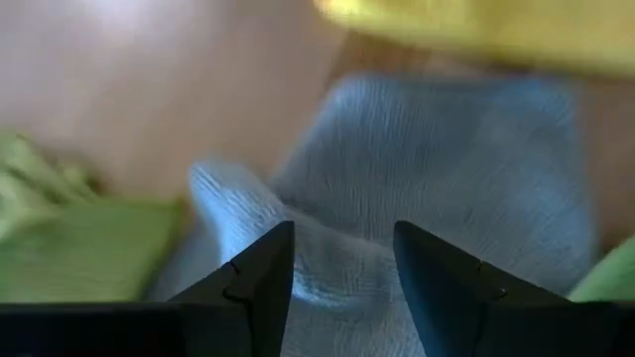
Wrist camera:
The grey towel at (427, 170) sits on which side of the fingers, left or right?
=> Right.
